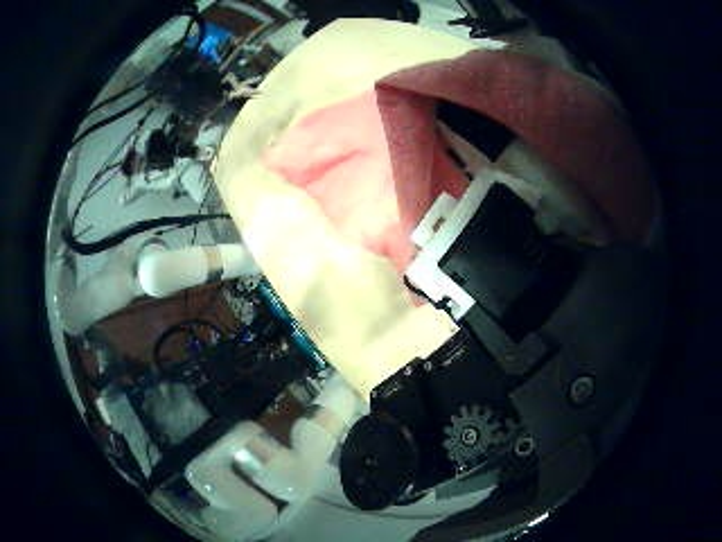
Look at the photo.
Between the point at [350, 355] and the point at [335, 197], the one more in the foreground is the point at [335, 197].
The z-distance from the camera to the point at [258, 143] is thirty-five centimetres.
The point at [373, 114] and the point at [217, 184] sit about fifty-seven centimetres from each other.
